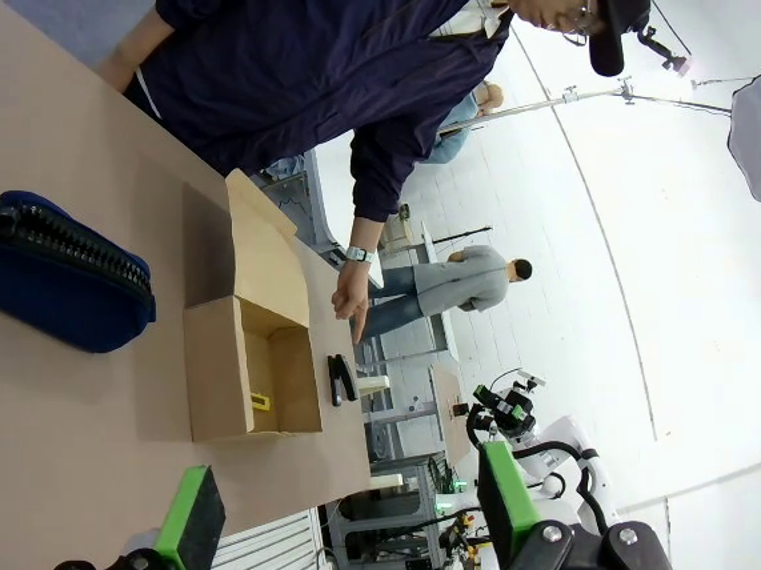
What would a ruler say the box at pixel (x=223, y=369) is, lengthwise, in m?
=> 0.405 m.
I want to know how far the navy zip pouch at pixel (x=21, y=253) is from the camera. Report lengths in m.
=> 0.328 m.
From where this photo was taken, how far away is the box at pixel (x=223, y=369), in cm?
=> 60.3 cm.
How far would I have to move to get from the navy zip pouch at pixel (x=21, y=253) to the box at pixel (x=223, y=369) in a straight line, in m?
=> 0.316 m.
